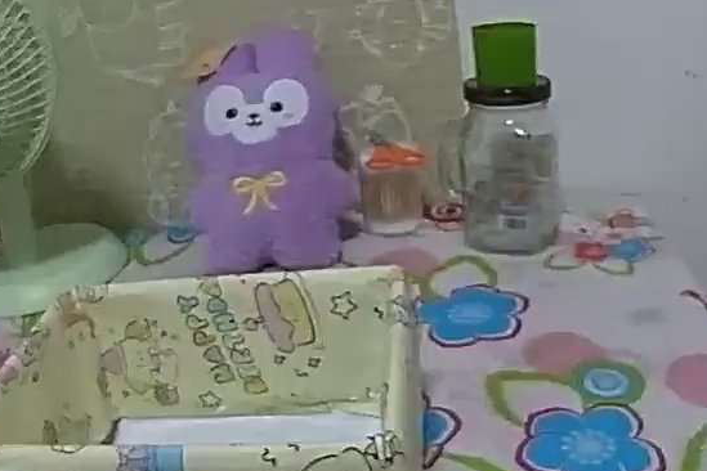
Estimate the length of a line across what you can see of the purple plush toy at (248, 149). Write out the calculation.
True span ≈ 12.5 cm
Opposite edges: (191, 154), (333, 144)
Apparent span = √((333 − 191)² + (154 − 144)²) = 142 px
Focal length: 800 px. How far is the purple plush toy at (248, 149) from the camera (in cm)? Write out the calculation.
Depth = focal length × true span ÷ apparent span = 800 × 12.5 ÷ 142 = 70.4 cm
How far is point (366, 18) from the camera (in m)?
0.723
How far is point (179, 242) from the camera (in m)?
0.748
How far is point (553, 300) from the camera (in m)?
0.578
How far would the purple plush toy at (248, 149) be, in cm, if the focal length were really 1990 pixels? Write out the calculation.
Depth = focal length × true span ÷ apparent span = 1990 × 12.5 ÷ 142 = 175.2 cm
